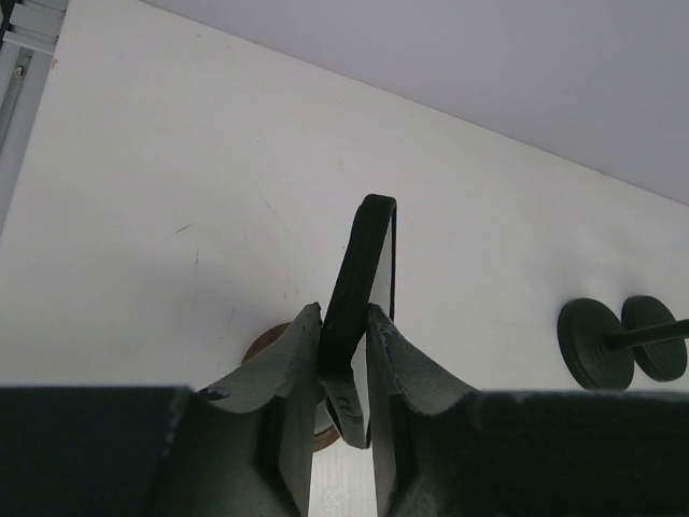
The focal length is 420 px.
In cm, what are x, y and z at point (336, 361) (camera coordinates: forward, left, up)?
(12.7, 0.3, -2.9)

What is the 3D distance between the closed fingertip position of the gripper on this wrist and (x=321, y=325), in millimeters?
19

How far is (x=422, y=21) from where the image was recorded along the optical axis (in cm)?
40.1

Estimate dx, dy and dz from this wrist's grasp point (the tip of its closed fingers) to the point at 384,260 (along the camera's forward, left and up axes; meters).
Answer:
(0.008, -0.016, 0.019)

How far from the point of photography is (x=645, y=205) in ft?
2.230

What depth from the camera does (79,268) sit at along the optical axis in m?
0.274

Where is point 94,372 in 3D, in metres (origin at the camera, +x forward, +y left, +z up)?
(0.258, 0.156, -0.066)

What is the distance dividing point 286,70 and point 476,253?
0.272 m

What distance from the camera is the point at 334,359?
0.418 ft

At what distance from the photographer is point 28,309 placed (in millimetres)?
253

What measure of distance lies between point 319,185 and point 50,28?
0.826 feet

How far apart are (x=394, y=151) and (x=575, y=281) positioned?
0.280 metres

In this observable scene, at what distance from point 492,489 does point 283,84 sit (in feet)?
1.424

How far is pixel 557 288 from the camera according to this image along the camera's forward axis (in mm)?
497

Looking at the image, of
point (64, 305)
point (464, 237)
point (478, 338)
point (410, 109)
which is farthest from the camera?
point (410, 109)

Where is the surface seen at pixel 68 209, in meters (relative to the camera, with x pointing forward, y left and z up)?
(0.283, 0.189, 0.038)

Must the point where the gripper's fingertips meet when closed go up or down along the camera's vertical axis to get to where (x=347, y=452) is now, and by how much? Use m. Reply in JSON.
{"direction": "down", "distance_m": 0.122}

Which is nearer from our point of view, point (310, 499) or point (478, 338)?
point (310, 499)

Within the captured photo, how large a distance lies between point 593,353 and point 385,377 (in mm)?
465

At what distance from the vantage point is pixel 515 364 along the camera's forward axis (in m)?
0.423

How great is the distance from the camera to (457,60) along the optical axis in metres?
0.445

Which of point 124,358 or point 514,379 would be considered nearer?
point 124,358

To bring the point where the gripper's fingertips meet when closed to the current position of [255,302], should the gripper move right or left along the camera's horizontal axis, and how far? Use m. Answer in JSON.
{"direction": "left", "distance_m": 0.068}

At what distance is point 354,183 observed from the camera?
0.408 m

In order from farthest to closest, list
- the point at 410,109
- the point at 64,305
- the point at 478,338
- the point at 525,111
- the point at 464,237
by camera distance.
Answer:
1. the point at 525,111
2. the point at 410,109
3. the point at 464,237
4. the point at 478,338
5. the point at 64,305

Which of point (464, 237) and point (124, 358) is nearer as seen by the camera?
point (124, 358)

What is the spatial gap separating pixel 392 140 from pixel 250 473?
1.425ft
